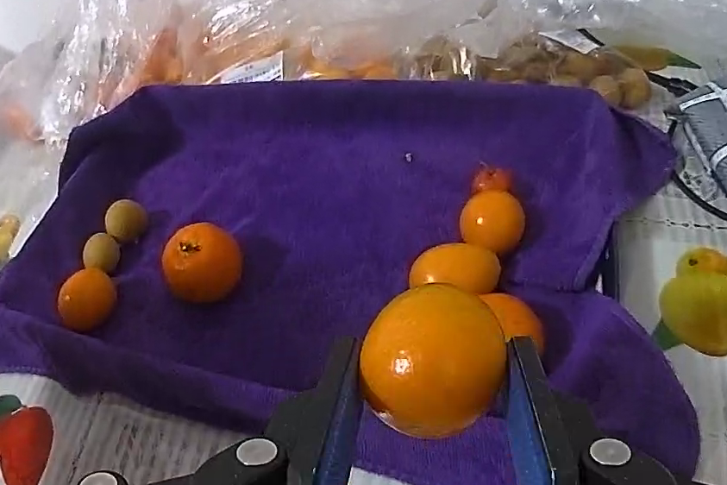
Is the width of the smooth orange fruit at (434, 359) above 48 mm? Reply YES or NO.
NO
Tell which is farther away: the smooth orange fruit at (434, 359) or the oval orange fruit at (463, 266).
the oval orange fruit
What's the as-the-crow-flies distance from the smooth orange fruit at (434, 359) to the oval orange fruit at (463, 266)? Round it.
13 cm
